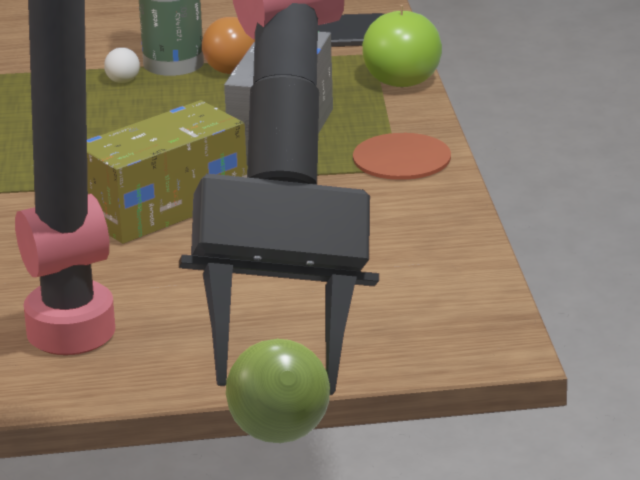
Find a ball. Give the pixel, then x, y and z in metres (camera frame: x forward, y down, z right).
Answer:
[121, 65], at (2.198, -0.172, -0.195)

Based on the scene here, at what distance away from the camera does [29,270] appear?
5.743 feet

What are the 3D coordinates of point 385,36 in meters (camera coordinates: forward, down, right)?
(2.152, -0.196, 0.063)

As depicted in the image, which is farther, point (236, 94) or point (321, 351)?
point (236, 94)

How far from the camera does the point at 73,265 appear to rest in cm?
174.2

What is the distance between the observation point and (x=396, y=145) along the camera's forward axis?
6.786ft

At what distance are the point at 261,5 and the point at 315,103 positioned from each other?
0.242 ft

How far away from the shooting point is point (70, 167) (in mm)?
1688

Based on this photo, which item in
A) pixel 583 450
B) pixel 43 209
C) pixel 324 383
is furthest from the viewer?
pixel 583 450

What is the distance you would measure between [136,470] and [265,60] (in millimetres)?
1633

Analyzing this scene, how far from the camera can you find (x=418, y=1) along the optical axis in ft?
14.59

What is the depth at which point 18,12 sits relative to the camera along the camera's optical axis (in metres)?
2.40

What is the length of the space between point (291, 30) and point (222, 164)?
0.52 meters

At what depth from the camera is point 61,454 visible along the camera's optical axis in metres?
3.05

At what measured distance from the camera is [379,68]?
7.093ft

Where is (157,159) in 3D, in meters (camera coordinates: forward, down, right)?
(1.913, -0.069, -0.139)

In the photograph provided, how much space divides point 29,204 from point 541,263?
1608 mm
